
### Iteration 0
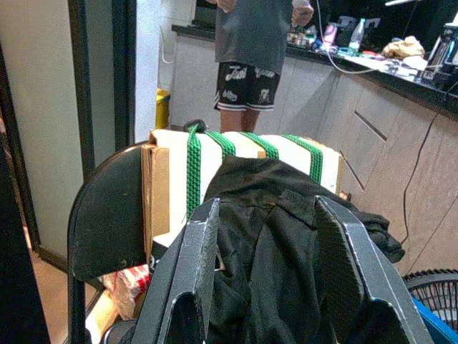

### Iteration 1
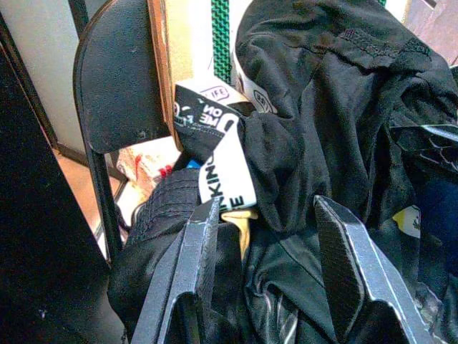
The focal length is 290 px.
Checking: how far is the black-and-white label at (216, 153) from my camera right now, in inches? 7.0 in
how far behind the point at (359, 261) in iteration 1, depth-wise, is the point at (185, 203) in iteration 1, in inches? 3.9 in
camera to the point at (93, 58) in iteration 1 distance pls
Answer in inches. 12.3 in
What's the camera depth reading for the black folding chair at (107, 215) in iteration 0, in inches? 15.5 in
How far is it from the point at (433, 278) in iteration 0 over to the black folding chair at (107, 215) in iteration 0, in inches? 20.6 in
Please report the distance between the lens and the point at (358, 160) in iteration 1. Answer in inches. 6.8 in
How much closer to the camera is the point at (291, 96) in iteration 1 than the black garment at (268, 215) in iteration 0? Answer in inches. 3.7 in
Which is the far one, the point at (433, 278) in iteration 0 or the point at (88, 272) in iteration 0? The point at (433, 278) in iteration 0
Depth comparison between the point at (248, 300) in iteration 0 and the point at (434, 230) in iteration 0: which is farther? The point at (434, 230) in iteration 0
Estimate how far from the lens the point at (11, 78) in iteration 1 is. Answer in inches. 7.6 in
